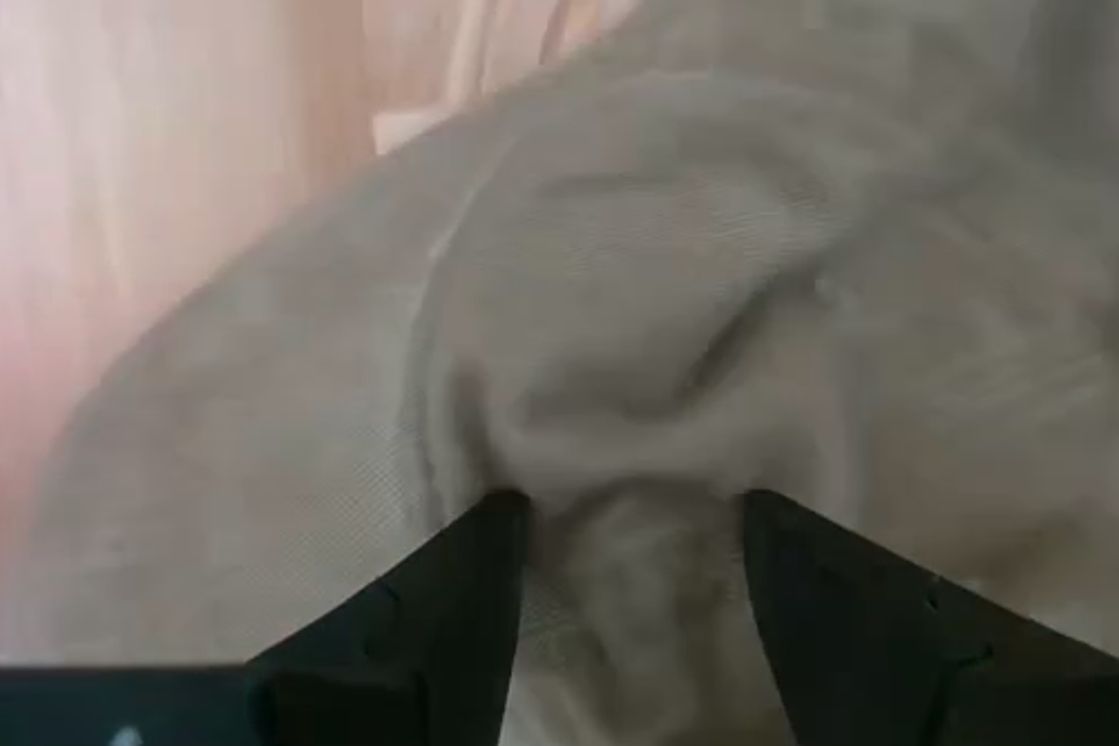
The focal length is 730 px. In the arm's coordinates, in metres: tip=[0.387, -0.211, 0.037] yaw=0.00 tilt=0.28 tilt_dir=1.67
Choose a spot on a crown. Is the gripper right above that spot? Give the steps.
Crown: pixel (622, 517)
Spot straight below the gripper: (633, 508)
Gap right in the image ≈ -0.002 m
Gap up in the image ≈ -0.001 m
Image right, in the arm's axes = (cos(yaw), sin(yaw)) = (cos(0.00), sin(0.00)) = (1.000, 0.000)
Image up, in the arm's axes = (-sin(yaw), cos(yaw)) = (0.000, 1.000)
Move = gap right · image right + gap up · image up = -0.002 · (1.000, 0.000) + (-0.001) · (0.000, 1.000) = (-0.002, -0.001) m
Goal = tip + move = (0.387, -0.211) + (-0.002, -0.001) = (0.385, -0.212) m
Length of the move = √((-0.002)² + (-0.001)²) = 0.002 m
Lined up (within 0.02 m)? 0.002 < 0.02, so yes
